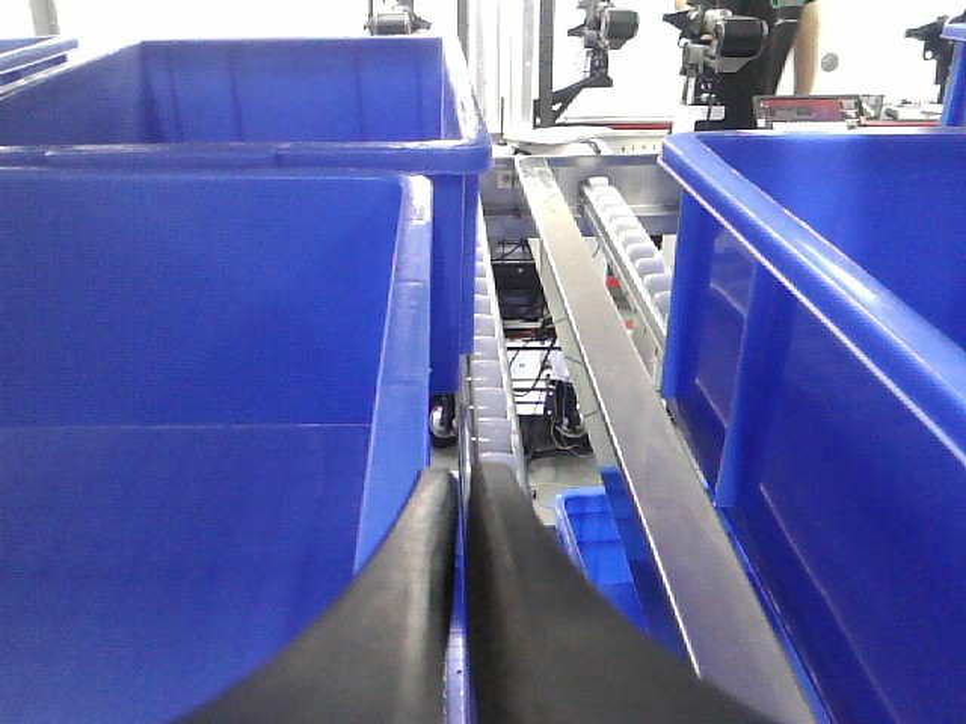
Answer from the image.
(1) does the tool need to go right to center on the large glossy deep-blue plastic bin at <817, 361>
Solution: Yes.
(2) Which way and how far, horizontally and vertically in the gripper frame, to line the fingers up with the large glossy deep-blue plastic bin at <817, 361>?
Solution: 146 mm to the right, 53 mm down.
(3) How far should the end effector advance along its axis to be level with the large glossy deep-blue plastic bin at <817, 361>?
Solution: ~176 mm.
